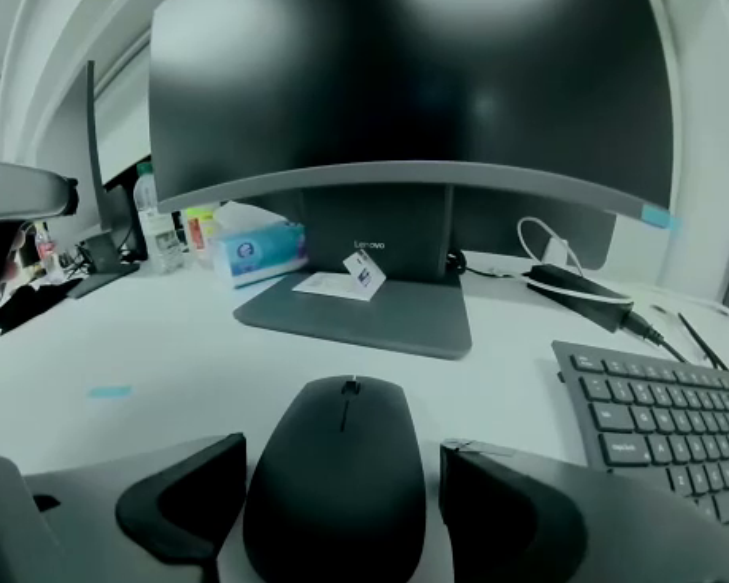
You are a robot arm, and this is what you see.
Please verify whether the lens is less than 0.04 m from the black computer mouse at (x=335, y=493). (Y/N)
N.
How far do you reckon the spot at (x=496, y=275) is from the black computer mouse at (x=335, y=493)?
The spot at (x=496, y=275) and the black computer mouse at (x=335, y=493) are 0.328 m apart.
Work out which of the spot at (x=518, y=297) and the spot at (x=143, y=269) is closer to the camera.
Of the spot at (x=518, y=297) and the spot at (x=143, y=269), the lower depth value goes to the spot at (x=518, y=297).
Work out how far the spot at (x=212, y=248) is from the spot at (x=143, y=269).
The actual distance between the spot at (x=212, y=248) and the spot at (x=143, y=269) is close to 0.333 m.
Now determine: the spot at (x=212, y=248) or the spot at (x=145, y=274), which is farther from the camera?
Between the spot at (x=212, y=248) and the spot at (x=145, y=274), the object deeper in the scene is the spot at (x=145, y=274).
